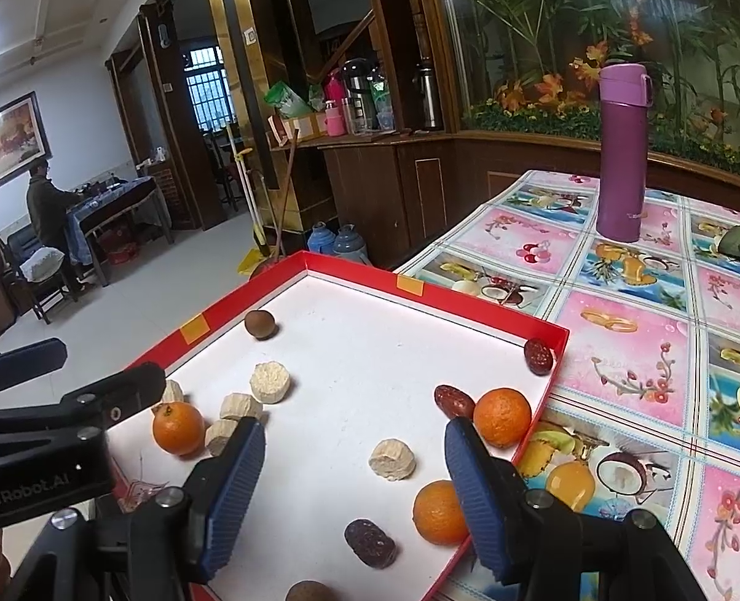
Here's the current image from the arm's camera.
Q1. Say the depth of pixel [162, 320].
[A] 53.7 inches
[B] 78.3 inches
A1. [B]

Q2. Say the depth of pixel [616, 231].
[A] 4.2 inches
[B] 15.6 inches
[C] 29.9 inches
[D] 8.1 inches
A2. [B]

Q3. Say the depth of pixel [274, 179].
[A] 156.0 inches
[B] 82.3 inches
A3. [B]

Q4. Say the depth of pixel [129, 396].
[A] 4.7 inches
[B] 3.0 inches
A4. [A]

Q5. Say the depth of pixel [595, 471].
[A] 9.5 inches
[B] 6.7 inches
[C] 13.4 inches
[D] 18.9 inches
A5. [B]

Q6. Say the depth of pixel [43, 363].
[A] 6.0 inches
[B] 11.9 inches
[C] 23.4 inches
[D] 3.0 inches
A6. [A]

